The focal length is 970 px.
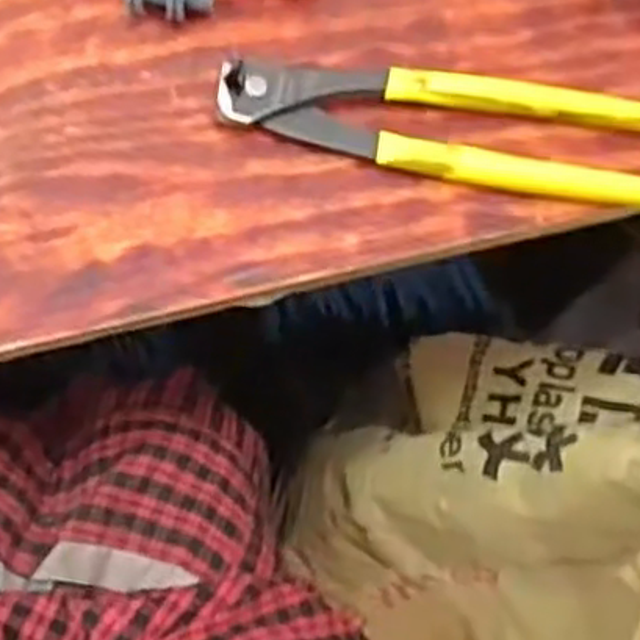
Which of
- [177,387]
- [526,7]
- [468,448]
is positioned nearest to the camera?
[526,7]

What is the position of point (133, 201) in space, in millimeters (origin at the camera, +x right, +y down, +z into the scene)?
(-78, -50, 400)

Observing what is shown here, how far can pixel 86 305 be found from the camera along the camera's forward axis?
38.3 cm

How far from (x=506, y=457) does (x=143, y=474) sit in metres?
0.26

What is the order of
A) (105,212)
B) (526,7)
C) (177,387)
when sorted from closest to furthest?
(105,212) → (526,7) → (177,387)

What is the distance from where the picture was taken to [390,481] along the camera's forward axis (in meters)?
0.79

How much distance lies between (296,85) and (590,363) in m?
0.51

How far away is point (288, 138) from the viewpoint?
0.42 meters

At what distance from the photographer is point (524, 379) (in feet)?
2.80

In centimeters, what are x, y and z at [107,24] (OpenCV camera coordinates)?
(-9.5, -13.2, 42.7)

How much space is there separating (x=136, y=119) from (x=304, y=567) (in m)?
0.62

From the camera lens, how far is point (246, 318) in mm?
1004

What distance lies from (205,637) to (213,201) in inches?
9.90

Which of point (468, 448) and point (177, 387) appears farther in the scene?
point (468, 448)

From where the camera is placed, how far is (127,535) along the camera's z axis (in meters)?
0.57

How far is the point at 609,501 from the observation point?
62.7 centimetres

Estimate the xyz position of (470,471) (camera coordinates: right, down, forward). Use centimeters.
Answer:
(11.0, 11.2, 72.9)

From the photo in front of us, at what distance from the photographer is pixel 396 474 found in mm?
791

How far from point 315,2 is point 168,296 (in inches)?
6.26

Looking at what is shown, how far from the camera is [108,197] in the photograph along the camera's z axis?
1.310ft

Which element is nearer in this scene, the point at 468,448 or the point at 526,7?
the point at 526,7

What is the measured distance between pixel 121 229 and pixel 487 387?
540mm

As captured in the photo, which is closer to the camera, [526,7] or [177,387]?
[526,7]
